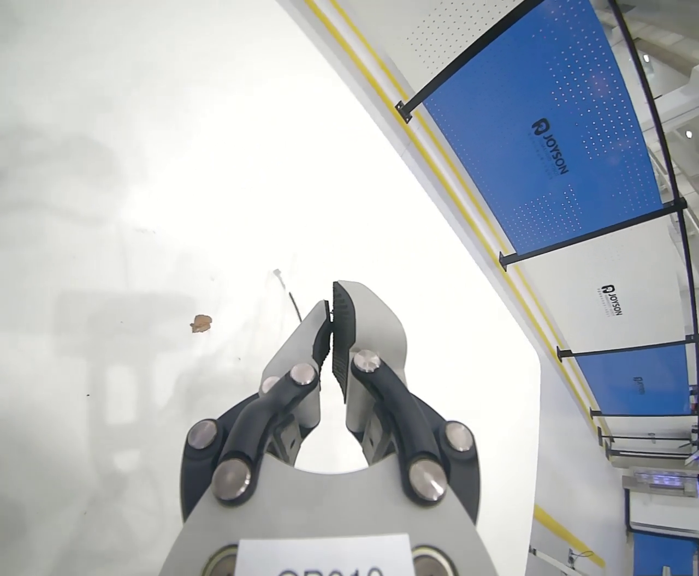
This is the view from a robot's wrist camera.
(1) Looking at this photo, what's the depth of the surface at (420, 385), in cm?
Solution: 29.1 cm
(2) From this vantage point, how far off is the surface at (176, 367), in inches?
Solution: 6.2 in
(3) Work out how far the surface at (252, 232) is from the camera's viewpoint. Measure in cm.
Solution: 20.8 cm
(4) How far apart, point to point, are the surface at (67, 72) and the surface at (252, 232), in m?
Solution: 0.150 m
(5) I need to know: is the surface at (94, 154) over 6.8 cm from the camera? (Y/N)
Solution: Y
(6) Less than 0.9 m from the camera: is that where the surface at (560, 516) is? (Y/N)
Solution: N
